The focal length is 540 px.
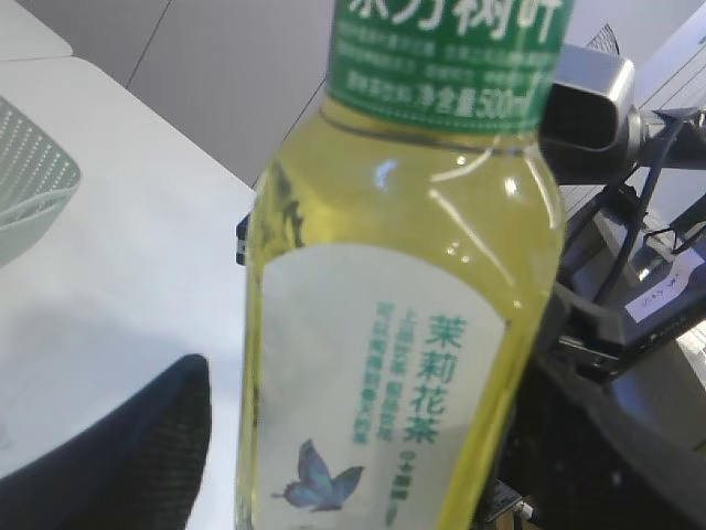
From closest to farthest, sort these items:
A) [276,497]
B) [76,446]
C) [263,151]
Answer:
1. [76,446]
2. [276,497]
3. [263,151]

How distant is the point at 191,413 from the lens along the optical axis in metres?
0.10

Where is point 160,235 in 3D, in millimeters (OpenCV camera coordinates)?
(-215, -12, 606)

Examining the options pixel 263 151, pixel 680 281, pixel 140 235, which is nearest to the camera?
pixel 680 281

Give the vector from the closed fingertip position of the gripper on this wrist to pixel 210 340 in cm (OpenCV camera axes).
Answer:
(-14.4, 6.1, 41.7)

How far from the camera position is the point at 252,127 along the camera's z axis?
1.15m

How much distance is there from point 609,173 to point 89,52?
1221 mm

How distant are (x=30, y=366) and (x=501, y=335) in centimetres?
41.8

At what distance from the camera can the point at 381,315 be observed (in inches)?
3.59

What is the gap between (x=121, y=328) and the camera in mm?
483

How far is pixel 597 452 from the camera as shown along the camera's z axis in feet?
0.28

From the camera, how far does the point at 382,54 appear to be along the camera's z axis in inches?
3.21

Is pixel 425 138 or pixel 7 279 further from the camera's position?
pixel 7 279

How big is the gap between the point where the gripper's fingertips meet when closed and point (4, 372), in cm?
37.5

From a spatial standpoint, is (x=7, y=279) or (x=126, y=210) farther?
(x=126, y=210)

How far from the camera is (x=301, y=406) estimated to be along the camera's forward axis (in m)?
0.10

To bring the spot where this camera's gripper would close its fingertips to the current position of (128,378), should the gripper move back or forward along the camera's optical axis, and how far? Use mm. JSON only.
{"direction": "forward", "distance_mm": 331}

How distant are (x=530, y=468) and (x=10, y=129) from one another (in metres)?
0.51

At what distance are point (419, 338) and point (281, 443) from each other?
0.125ft

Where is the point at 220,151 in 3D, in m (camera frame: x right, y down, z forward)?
(-0.292, -0.207, 1.189)

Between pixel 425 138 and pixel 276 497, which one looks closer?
pixel 425 138

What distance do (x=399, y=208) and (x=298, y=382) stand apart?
0.04 m

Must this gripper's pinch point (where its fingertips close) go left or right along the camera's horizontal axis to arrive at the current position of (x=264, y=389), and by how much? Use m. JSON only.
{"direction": "left", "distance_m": 0.020}

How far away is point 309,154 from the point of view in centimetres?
9.1

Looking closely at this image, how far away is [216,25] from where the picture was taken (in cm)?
109.6

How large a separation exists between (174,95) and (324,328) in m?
1.20

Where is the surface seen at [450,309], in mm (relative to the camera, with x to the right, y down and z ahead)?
(16, 11, 91)
